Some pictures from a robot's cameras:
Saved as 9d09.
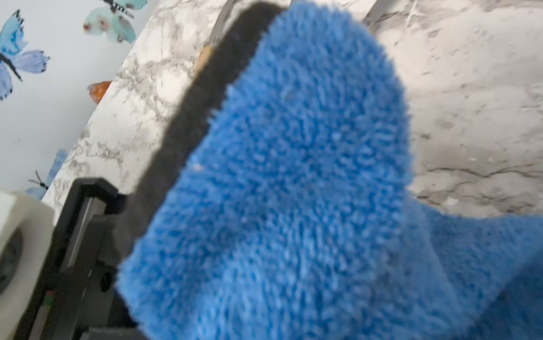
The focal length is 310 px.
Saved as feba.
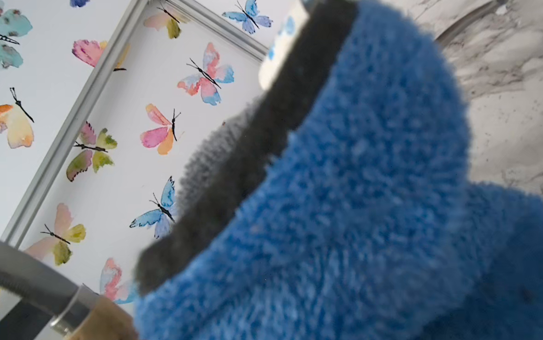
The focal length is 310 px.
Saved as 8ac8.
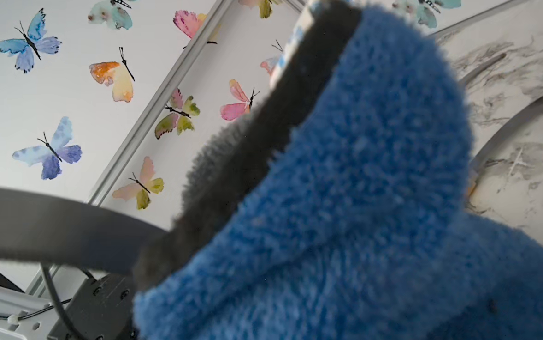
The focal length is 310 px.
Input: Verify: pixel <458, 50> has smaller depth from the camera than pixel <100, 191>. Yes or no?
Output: Yes
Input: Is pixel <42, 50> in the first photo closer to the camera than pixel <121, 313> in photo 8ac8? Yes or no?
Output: No
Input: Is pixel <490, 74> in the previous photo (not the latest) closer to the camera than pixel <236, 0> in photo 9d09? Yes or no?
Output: Yes
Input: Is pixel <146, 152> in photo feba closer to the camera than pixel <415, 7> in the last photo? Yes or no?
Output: No
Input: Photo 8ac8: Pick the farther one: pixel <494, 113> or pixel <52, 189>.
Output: Pixel <52, 189>
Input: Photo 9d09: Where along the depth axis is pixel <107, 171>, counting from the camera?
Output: ~0.468 metres
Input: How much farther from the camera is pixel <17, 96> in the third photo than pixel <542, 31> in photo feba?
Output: 0.481 metres
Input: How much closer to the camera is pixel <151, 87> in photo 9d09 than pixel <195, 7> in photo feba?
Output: 0.280 metres
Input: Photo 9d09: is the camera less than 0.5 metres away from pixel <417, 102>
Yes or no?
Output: Yes
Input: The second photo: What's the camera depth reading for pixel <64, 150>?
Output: ~0.652 metres
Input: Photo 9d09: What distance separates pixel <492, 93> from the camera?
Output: ~0.217 metres
